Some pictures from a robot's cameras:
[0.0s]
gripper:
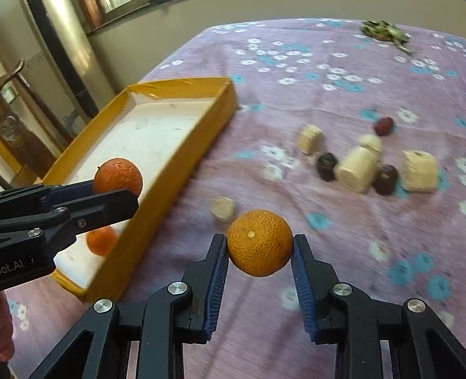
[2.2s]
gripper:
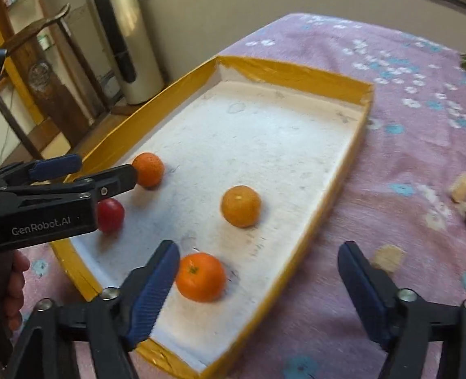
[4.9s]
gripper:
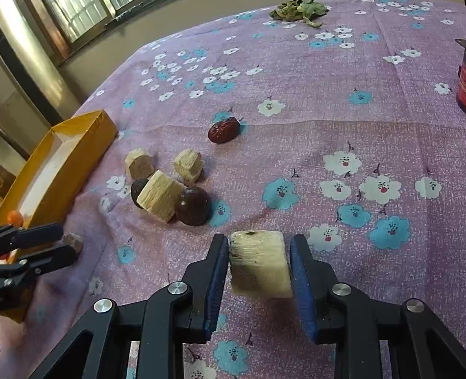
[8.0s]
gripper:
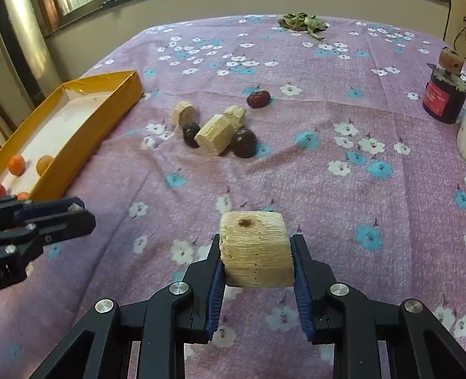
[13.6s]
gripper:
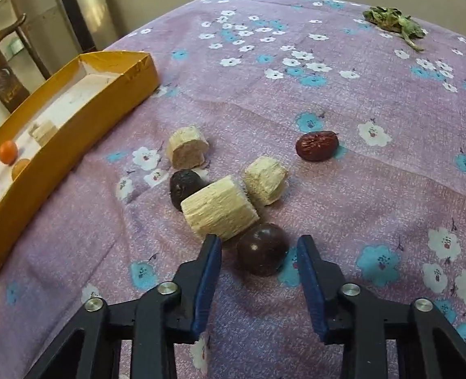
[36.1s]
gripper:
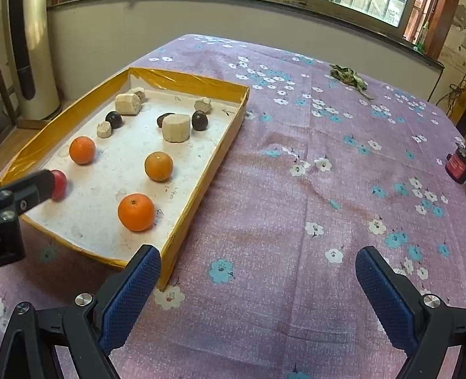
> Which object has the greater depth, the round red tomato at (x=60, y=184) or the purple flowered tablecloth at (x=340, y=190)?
the purple flowered tablecloth
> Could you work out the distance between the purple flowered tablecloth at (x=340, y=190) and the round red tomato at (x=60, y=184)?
~32.6 cm
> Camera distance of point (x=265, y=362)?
~15.7 cm
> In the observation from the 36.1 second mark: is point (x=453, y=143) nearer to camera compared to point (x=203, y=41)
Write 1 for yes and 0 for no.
1
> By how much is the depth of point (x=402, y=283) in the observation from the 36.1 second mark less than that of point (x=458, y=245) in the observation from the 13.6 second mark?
3.1 cm
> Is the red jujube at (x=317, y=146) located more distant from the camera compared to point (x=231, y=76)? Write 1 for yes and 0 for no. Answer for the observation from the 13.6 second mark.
0
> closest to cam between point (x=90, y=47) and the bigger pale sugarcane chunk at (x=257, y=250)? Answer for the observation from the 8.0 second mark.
the bigger pale sugarcane chunk at (x=257, y=250)
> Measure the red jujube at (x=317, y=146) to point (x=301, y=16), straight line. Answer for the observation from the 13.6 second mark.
~32.8 cm
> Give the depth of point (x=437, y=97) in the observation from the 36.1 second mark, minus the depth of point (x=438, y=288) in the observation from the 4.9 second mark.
98.6 cm
